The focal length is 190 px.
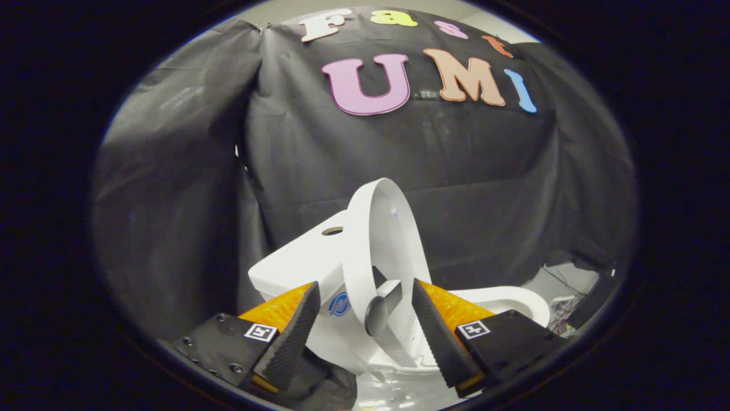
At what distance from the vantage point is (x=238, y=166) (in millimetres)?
484

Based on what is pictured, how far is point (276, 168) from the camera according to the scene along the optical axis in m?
0.561

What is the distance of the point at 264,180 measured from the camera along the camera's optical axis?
553mm

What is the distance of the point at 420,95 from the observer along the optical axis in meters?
0.509

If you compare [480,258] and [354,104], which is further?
[480,258]

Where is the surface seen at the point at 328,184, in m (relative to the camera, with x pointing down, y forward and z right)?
(-0.108, 0.606, -0.134)

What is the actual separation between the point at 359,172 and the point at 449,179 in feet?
1.052

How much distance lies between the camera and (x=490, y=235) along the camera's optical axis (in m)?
0.690

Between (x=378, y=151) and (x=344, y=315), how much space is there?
1.776 ft

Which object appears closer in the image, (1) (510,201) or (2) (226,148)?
(2) (226,148)

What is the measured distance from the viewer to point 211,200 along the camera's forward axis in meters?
0.341

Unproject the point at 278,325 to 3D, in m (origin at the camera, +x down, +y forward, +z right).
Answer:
(0.070, 0.074, -0.049)

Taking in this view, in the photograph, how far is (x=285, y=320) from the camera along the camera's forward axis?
0.266 ft

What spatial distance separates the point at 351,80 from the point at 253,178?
517mm

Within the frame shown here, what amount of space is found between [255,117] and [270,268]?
2.063ft

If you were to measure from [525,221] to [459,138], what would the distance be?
0.583 meters

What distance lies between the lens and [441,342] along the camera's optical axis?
6.7 centimetres

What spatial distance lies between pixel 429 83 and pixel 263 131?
0.627m

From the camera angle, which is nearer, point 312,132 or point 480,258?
point 312,132

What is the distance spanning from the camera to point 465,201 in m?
0.642

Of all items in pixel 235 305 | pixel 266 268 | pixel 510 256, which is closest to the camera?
pixel 266 268

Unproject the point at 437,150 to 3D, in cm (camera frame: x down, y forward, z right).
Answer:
(-24.9, 58.6, 23.6)

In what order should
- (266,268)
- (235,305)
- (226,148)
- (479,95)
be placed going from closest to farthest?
(266,268) → (235,305) → (226,148) → (479,95)
